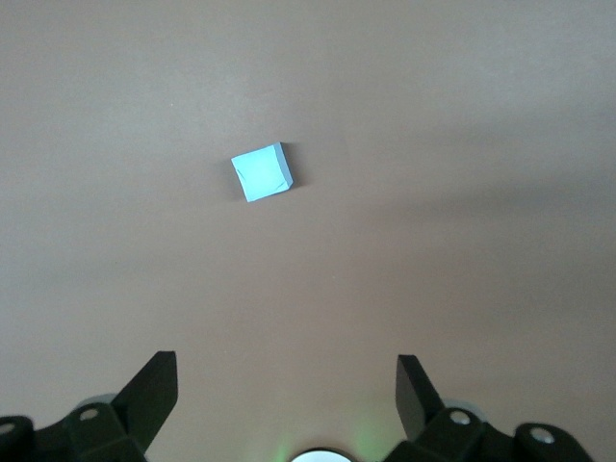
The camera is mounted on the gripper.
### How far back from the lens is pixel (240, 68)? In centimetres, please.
50.2 centimetres

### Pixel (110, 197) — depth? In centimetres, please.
56.3 centimetres

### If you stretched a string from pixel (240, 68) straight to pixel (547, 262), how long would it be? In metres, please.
0.522 metres

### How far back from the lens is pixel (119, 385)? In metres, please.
0.658 metres

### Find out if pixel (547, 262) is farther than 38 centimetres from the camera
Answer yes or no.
Yes

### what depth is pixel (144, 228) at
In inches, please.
22.6 inches

